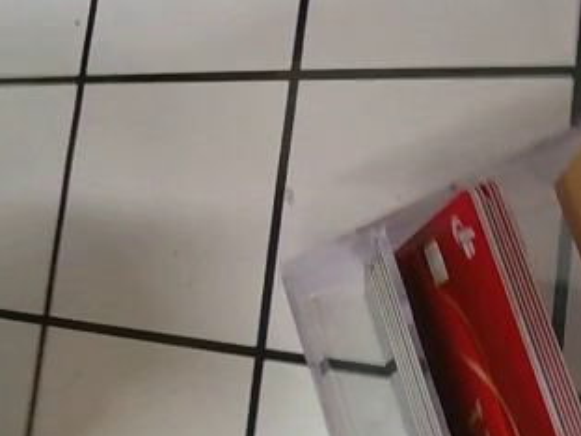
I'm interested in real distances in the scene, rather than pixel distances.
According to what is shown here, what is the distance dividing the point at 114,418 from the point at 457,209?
0.553 ft

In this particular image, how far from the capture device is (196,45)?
291 mm

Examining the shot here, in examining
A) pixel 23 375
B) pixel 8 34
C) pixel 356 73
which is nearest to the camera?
pixel 356 73

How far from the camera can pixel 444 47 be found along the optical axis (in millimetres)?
244

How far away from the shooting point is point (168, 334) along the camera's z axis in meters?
0.276

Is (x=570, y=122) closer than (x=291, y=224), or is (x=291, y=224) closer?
(x=570, y=122)

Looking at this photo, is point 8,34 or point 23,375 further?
point 8,34

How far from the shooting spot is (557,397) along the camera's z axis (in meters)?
0.155

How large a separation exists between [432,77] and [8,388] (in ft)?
0.687

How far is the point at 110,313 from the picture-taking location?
29.0 centimetres

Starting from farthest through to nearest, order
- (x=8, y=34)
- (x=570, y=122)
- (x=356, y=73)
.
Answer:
(x=8, y=34), (x=356, y=73), (x=570, y=122)

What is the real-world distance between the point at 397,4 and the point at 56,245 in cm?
16.5

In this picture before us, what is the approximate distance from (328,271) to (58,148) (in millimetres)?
135

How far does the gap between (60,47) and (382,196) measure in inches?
6.42

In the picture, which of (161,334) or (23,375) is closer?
(161,334)

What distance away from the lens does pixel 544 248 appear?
0.717 ft

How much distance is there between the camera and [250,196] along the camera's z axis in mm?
269

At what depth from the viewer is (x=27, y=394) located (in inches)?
11.91

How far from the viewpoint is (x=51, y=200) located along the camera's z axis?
1.024 ft

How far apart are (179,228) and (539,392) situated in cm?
16.0

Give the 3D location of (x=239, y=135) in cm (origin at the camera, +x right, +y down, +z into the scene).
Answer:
(-1.8, -3.0, 27.5)

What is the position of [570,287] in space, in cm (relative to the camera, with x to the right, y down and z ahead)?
(8.4, 2.1, 21.4)

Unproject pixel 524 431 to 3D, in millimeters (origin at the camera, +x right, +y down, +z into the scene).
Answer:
(54, 50, 165)
